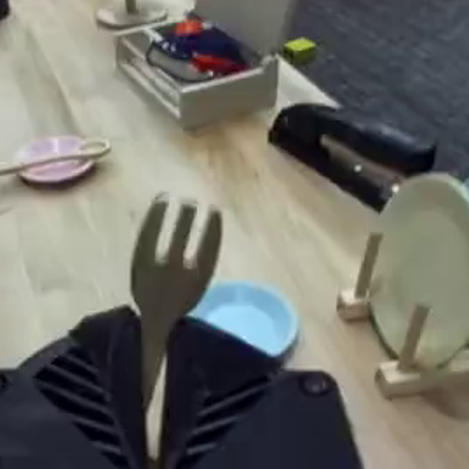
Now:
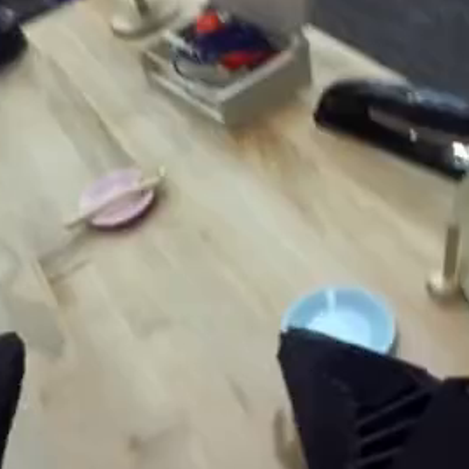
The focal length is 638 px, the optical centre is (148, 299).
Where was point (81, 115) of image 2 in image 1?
[42, 83]
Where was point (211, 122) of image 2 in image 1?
[168, 116]
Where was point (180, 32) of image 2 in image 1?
[160, 29]
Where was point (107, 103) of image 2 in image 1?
[72, 79]
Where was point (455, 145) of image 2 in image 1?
[394, 186]
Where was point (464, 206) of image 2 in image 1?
[390, 218]
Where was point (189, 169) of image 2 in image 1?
[134, 153]
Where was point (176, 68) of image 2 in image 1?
[148, 58]
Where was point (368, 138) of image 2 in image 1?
[315, 167]
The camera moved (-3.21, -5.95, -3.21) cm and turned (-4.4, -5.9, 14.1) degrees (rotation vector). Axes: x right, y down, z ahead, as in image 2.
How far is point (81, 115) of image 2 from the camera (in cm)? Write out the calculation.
In image 1: (42, 83)
Lens distortion: small
Without the rotation = (42, 83) rotated by (4.4, 5.9, -14.1) degrees = (50, 56)
Disparity in y = 56 − 115 = -59 px
Pixels from centre = 56 − 299 = -243 px
Depth = (focal length × move down − pixels from centre × move ahead) / disparity = (638 × (-5.95) − (-243) × (-3.21)) / (-59) = (-3796.1 − 780.03) / (-59) = -4576.13 / (-59) = 77.6 cm
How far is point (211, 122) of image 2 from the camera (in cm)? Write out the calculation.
In image 1: (168, 116)
Lens distortion: small
Without the rotation = (168, 116) rotated by (4.4, 5.9, -14.1) degrees = (182, 54)
Disparity in y = 54 − 122 = -68 px
Pixels from centre = 54 − 299 = -245 px
Depth = (focal length × move down − pixels from centre × move ahead) / disparity = (638 × (-5.95) − (-245) × (-3.21)) / (-68) = (-3796.1 − 786.45) / (-68) = -4582.55 / (-68) = 67.4 cm
